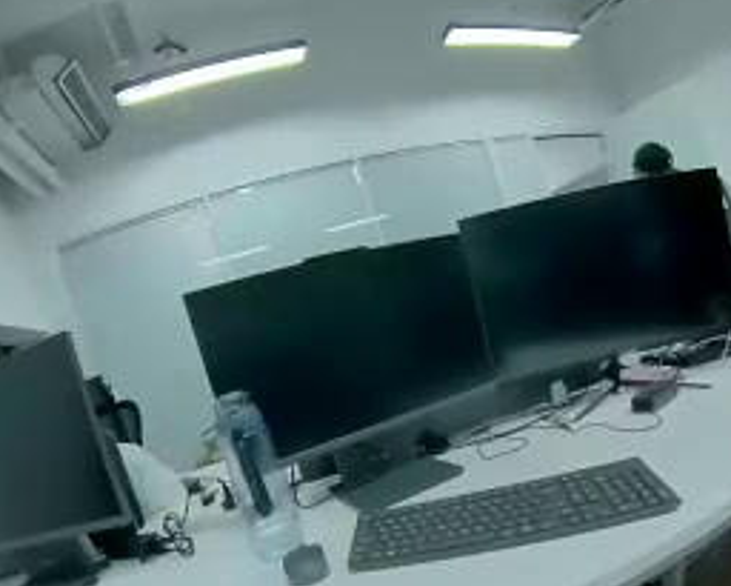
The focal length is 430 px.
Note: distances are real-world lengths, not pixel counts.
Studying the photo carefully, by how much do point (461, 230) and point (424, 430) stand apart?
1.395ft

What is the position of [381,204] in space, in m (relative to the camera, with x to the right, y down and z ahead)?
(0.125, -0.693, 3.548)

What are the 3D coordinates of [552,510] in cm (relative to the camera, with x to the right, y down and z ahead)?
(24.1, 25.2, 47.3)

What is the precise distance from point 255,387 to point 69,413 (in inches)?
11.83

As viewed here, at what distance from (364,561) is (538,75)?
15.403 ft

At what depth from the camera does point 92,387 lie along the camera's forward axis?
5.653ft

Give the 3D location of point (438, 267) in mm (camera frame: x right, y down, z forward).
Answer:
(138, -51, 853)

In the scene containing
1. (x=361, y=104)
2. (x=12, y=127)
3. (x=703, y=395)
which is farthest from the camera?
(x=361, y=104)

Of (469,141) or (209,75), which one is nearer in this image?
(209,75)

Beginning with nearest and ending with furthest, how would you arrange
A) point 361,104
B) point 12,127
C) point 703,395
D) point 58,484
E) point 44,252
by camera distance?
point 58,484
point 703,395
point 12,127
point 44,252
point 361,104

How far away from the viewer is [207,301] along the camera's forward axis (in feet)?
2.178

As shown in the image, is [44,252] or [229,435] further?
[44,252]

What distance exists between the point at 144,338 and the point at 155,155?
1.402m

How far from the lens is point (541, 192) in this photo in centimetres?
394.7

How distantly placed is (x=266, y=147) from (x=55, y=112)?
150.9 cm

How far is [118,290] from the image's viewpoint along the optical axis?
297.0cm

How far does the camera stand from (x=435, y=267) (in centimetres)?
85.1

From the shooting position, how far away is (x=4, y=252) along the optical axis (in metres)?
2.461

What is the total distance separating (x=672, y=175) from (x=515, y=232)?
15.02 inches

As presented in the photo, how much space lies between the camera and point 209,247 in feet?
10.459

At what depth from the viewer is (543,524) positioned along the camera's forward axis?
1.473 feet

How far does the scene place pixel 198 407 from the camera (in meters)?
2.976

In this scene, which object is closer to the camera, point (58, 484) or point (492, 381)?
point (58, 484)
